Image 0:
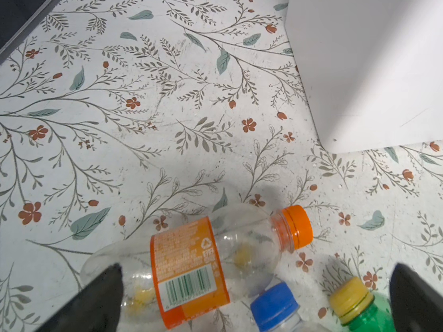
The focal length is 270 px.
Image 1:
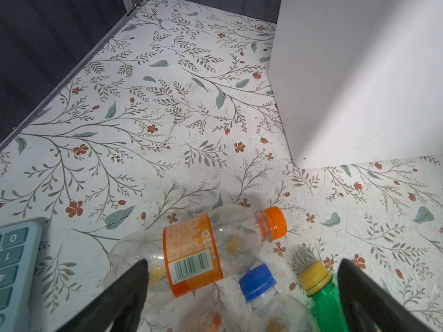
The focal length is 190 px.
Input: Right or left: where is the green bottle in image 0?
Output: right
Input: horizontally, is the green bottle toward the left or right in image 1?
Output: right
